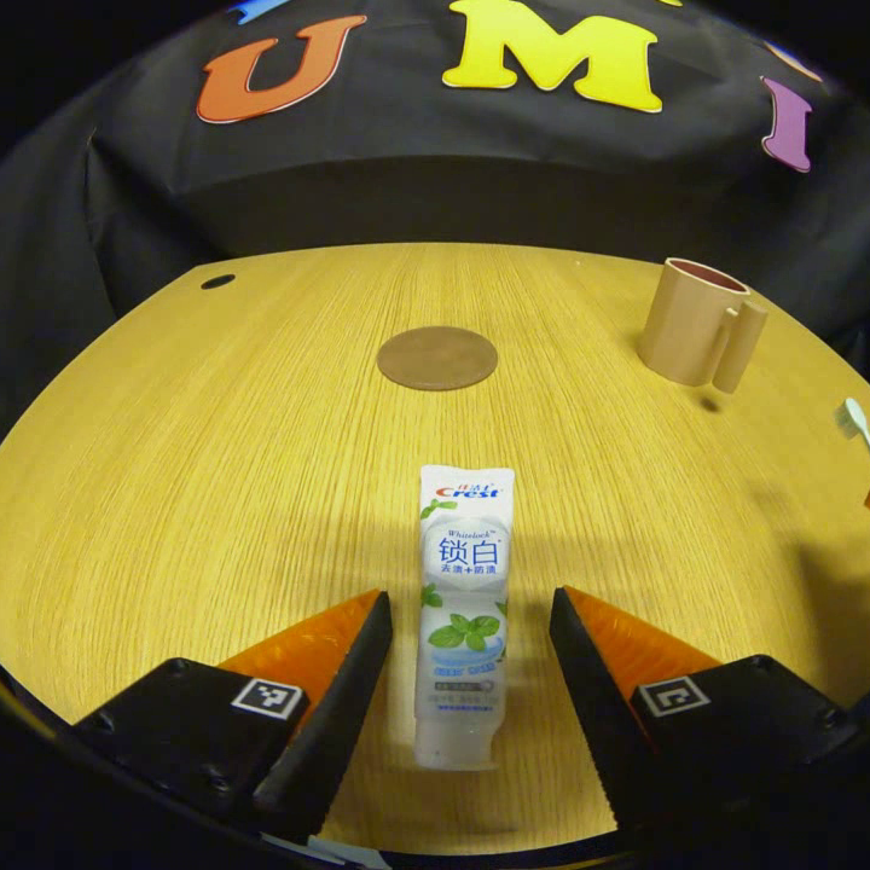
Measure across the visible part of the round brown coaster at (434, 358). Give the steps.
Real size ≈ 9.4 cm
Endpoints: (377, 358), (497, 358)
Size in pixels = 497 − 377 = 120 px
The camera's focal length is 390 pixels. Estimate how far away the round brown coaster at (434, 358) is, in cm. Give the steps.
Distance from the camera = focal length × real size / size in pixels = 390 × 9.4 / 120 = 30.6 cm
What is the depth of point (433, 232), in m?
0.524
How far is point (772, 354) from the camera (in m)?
0.373
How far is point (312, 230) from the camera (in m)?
0.491
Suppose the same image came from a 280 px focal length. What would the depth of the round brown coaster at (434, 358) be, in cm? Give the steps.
Distance from the camera = focal length × real size / size in pixels = 280 × 9.4 / 120 = 21.9 cm
